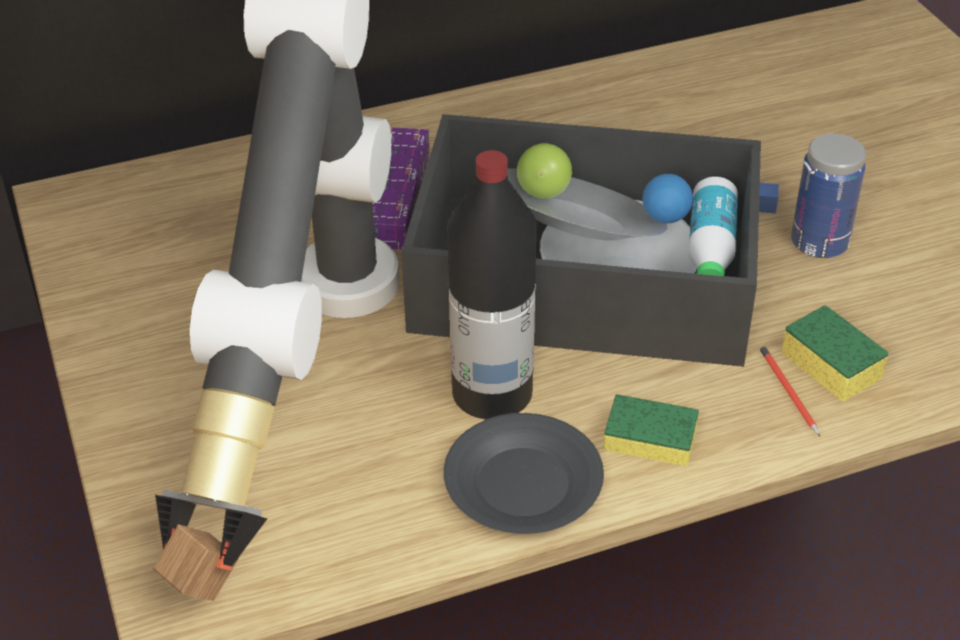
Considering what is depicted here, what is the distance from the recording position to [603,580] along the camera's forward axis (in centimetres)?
261.1

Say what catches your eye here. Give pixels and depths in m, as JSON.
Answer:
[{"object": "box", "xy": [401, 185], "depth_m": 1.836}, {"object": "pen", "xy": [789, 390], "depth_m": 1.616}]

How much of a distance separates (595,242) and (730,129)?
316mm

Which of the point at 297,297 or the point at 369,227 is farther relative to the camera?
the point at 369,227

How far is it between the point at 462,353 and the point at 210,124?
648 millimetres

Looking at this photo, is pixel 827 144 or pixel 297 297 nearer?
pixel 297 297

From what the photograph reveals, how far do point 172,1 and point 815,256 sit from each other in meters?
0.852

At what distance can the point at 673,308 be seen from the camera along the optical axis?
1611 millimetres

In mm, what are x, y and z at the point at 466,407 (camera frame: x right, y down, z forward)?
(-14, 93, 1599)

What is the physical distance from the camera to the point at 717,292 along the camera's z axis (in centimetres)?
158.7

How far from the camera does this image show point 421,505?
1511mm

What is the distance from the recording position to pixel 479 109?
2020mm

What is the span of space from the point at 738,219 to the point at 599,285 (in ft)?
1.005

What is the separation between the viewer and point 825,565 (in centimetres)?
263.1

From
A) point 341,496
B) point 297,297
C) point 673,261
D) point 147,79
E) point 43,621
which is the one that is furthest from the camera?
point 43,621

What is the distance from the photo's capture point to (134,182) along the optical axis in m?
1.907

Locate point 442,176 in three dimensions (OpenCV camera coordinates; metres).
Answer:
(-0.045, -0.171, 1.789)

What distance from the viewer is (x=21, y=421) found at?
2901 millimetres
